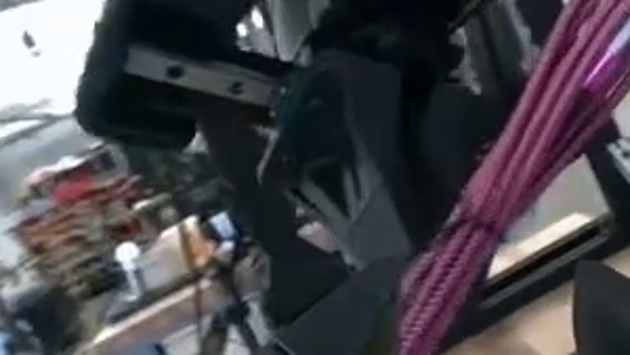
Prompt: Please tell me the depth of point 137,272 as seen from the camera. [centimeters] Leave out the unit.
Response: 211.2

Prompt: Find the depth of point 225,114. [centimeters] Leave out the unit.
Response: 24.3

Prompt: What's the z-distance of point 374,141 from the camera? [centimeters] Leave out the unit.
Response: 21.2

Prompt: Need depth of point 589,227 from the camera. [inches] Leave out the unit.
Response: 30.6

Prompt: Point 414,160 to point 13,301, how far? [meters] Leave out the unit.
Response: 5.602

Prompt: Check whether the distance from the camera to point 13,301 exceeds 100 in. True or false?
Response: True.

